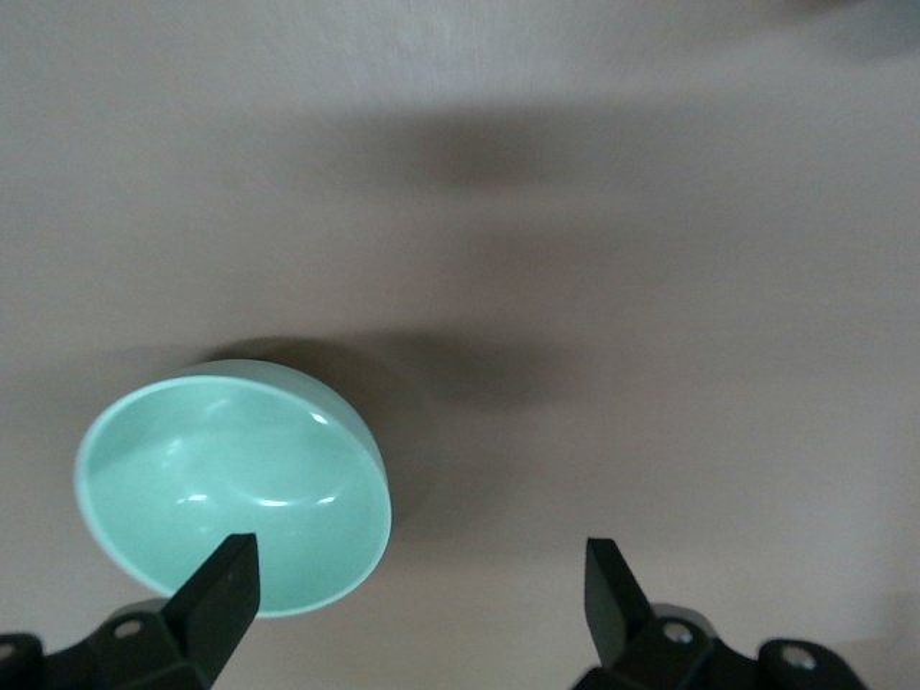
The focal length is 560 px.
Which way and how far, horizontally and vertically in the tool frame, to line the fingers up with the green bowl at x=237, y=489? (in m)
0.108 to the left / 0.031 down
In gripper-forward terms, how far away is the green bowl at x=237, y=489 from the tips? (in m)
0.129
